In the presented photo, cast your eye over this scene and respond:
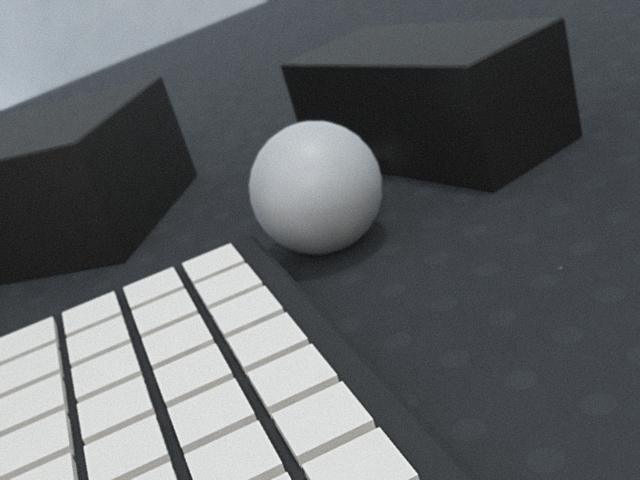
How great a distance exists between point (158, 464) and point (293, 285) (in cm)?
7.2

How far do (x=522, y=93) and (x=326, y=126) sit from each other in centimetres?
7.0

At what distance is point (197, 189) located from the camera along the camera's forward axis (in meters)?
0.37

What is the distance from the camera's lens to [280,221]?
0.25 m

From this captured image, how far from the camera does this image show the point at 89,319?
232 millimetres

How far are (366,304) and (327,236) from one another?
0.03 meters

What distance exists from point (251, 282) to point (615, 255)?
0.321 feet

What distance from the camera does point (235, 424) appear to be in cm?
16.7

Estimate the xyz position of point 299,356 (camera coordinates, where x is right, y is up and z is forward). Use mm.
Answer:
(-5, -26, 183)

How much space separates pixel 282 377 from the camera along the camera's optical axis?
177 mm

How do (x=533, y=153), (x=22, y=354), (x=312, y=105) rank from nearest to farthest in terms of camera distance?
(x=22, y=354) < (x=533, y=153) < (x=312, y=105)

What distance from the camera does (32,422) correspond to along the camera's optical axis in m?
0.19

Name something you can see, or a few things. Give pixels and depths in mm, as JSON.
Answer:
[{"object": "ball", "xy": [315, 187], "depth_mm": 243}]

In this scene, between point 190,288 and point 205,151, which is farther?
point 205,151

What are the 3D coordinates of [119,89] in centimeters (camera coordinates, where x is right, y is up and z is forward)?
(-8.9, 6.7, 36.4)

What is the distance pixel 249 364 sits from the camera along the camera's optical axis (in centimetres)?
18.6

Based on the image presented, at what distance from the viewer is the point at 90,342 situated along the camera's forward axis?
0.718 ft

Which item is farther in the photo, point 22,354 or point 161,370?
point 22,354
